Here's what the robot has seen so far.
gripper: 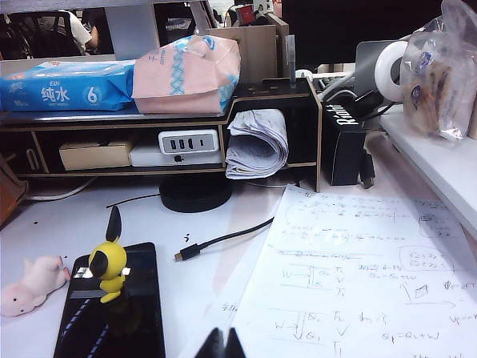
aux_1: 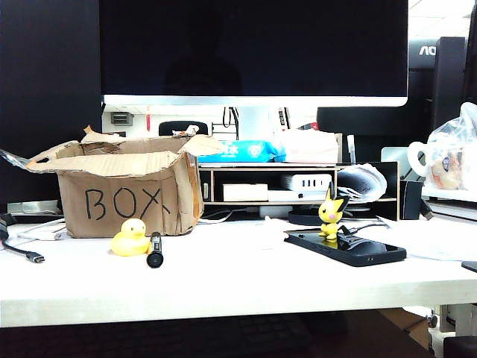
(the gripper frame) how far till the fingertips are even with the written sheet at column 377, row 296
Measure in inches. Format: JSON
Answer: {"result_in": 6.5}
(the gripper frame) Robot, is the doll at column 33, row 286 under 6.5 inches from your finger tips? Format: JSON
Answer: {"result": false}
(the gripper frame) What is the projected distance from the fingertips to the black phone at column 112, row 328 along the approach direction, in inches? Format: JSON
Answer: {"result_in": 5.0}
